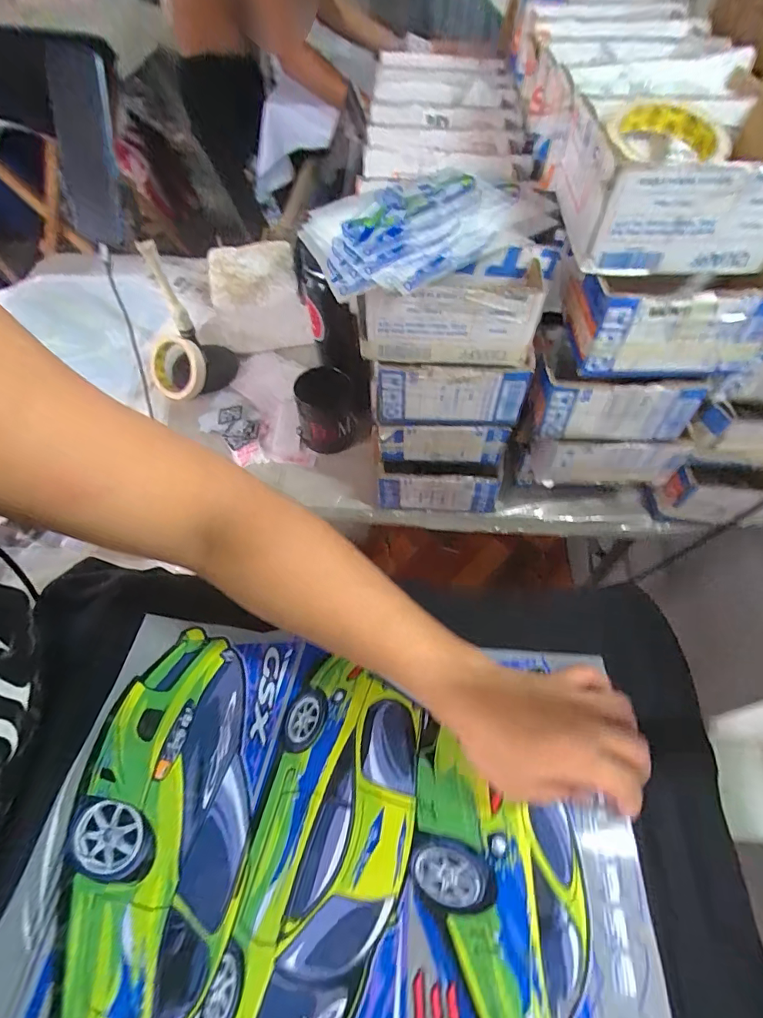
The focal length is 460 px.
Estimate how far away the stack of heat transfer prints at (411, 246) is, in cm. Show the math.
Edge pixels: (325, 281), (544, 196)
Physical size ≈ 20.8 cm
Size in the image = √((544 - 325)² + (281 - 196)²) = 235 px
Distance from the camera = focal length · physical size / size in the image = 460 · 20.8 / 235 = 40.7 cm
